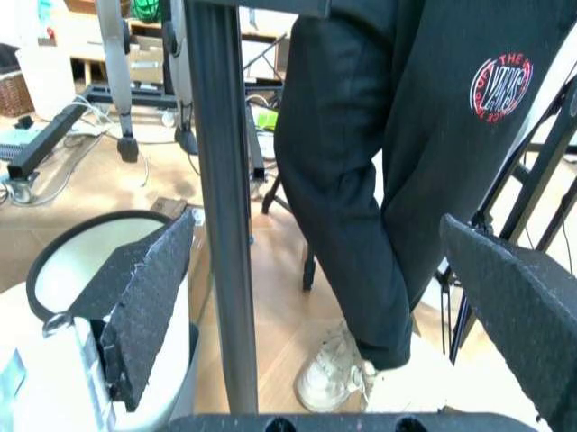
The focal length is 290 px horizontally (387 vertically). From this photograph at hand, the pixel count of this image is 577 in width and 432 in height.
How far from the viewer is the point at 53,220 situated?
3.769 ft

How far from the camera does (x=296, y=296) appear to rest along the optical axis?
102.2cm

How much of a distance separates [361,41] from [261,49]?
187.5 cm

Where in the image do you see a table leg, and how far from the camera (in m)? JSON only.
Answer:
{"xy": [225, 206], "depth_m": 0.294}

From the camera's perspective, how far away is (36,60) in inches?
63.45

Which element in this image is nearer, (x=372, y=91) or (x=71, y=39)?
(x=372, y=91)

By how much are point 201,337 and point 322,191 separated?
1.877 feet

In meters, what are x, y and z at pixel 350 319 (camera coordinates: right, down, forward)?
(0.129, 0.156, 0.598)

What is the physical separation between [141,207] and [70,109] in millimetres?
611

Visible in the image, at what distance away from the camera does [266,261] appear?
1.117m

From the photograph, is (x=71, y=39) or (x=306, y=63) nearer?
(x=306, y=63)

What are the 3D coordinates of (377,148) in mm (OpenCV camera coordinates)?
(155, -91, 502)

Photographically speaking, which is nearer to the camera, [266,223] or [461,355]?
[461,355]

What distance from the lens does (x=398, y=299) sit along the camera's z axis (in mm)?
557

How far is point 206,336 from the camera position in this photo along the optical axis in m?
0.878

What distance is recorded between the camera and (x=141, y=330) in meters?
0.069

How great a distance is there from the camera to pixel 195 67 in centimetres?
22.8

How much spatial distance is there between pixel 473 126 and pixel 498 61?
0.062 m
